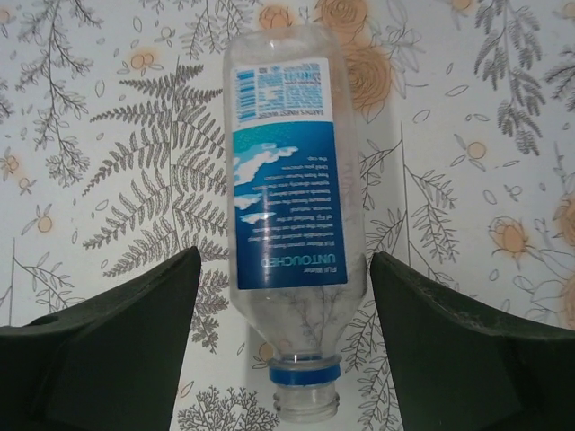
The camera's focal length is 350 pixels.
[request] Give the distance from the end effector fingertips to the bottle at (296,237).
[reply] 2.5 centimeters
